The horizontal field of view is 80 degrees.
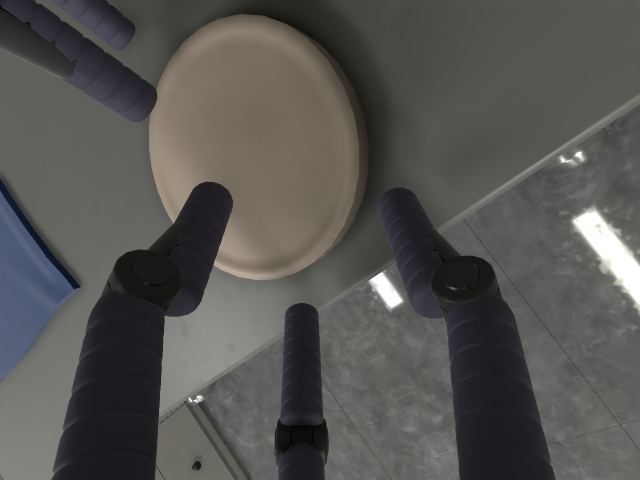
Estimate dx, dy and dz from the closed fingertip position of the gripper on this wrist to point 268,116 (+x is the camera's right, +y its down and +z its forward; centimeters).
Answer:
(-1.5, -5.6, 2.1)

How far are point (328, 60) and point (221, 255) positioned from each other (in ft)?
0.319

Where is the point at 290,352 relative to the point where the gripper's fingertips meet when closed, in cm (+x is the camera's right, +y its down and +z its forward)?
(-0.5, 3.3, 0.7)

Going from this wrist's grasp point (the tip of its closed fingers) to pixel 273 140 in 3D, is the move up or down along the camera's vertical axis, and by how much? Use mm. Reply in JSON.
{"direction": "up", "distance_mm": 47}

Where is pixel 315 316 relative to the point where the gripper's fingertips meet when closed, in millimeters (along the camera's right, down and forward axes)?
(3, 23, 23)

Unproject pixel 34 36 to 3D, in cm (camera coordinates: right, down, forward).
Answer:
(-7.2, -5.1, 9.6)

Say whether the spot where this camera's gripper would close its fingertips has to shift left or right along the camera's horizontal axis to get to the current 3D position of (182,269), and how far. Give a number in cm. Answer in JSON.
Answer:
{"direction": "left", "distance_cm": 2.6}

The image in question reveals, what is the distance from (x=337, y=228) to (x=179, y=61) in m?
0.099

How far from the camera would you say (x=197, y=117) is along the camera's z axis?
0.166 m

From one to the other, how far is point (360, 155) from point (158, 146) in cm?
10.2

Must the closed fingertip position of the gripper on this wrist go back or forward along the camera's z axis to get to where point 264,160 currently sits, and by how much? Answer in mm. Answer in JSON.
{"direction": "forward", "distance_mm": 26}

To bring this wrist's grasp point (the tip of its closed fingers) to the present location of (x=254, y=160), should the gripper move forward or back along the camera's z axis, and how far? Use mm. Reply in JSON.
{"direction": "forward", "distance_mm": 29}

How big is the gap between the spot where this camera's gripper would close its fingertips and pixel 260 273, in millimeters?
46

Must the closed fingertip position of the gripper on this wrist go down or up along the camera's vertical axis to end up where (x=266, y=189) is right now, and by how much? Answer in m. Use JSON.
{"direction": "up", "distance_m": 0.029}

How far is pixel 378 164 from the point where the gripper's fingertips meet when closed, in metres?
0.048

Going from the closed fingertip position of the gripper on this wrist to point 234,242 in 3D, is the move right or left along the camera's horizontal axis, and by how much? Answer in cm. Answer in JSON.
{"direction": "left", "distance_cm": 3.4}

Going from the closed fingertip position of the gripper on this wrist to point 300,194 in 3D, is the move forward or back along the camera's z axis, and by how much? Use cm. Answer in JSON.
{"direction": "forward", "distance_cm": 2.2}

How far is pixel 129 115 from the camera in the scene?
121mm

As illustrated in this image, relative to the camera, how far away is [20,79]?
0.233 metres

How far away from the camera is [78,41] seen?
0.340ft
